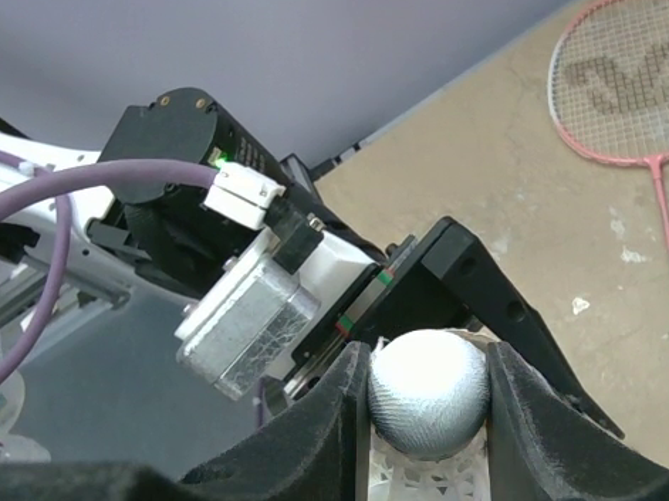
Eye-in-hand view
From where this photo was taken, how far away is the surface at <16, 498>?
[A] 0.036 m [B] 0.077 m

[A] 0.036 m

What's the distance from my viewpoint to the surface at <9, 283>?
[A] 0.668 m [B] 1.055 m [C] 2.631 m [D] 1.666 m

[B] 1.055 m

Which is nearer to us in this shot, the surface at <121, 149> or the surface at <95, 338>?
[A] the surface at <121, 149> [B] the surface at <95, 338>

[A] the surface at <121, 149>

